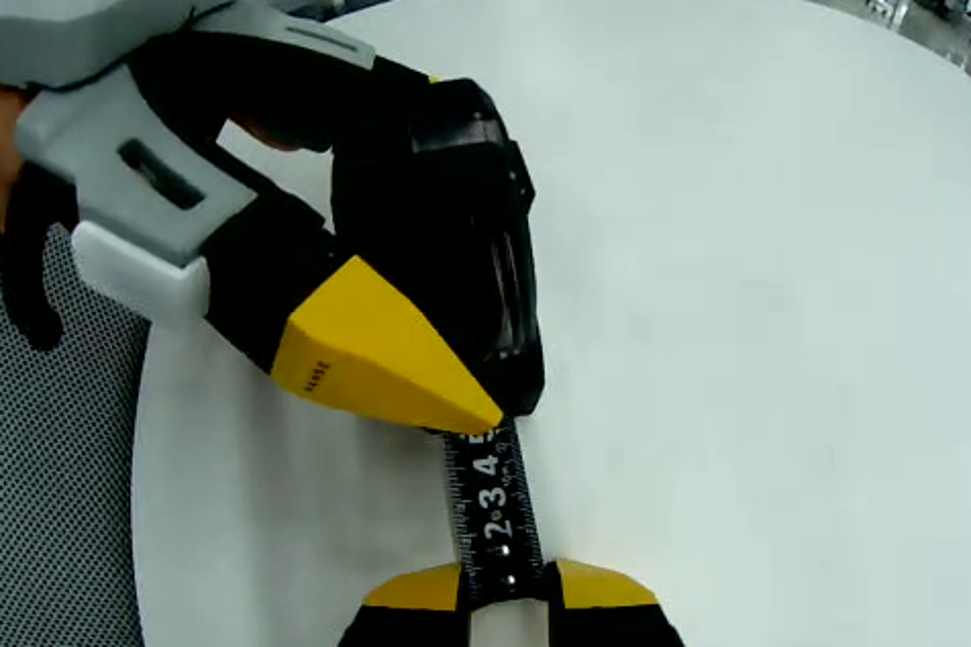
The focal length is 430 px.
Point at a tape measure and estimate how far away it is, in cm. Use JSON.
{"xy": [492, 517], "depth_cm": 11.3}
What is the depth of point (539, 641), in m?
0.114
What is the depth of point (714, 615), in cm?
11.1
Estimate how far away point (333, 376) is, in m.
0.077
